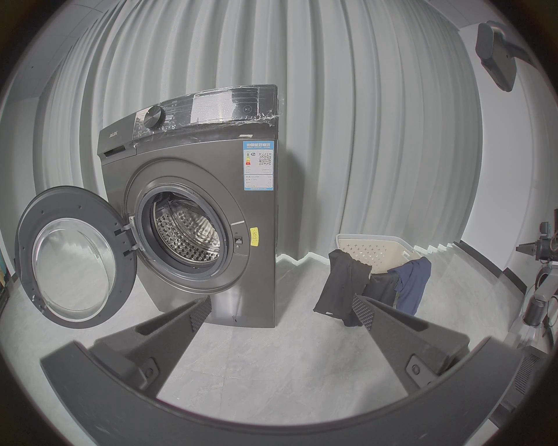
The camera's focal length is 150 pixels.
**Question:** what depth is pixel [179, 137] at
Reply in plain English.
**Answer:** Pixel [179, 137] sits 28.2 centimetres from the camera.

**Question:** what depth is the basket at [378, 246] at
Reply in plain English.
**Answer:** The basket at [378, 246] sits 68.6 centimetres from the camera.

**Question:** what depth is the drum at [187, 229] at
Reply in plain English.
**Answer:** The drum at [187, 229] sits 69.0 centimetres from the camera.

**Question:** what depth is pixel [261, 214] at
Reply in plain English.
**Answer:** Pixel [261, 214] sits 36.5 centimetres from the camera.

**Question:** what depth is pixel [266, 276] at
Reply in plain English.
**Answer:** Pixel [266, 276] sits 44.6 centimetres from the camera.

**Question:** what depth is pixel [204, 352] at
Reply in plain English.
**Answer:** Pixel [204, 352] sits 45.9 centimetres from the camera.

